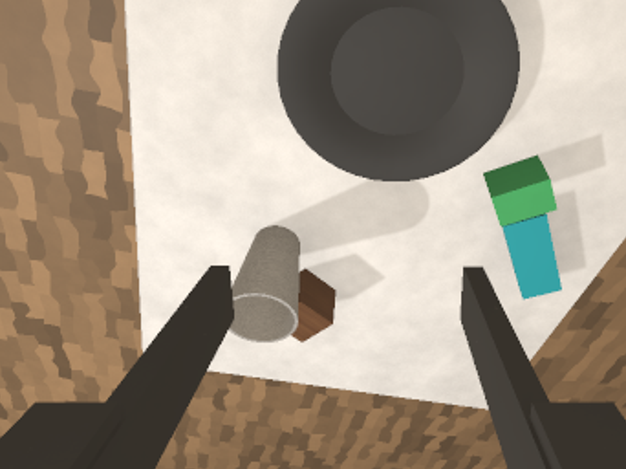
> What distance separates the cup at pixel 271,279 from the camera?
About 43.7 centimeters
> Depth estimate for the spot at 94,334, please.
About 172.2 centimeters
> Quick one: depth of the block at pixel 520,191?
About 39.7 centimeters
> Please tell me the depth of the plate at pixel 398,65 as seen from the camera.
About 37.2 centimeters
> How far off is the spot at 346,319 from whoever took this picture?
About 59.2 centimeters
> How far from the camera would you say the spot at 542,231 is?
About 44.3 centimeters
> what depth is the spot at 97,182 at
About 129.4 centimeters
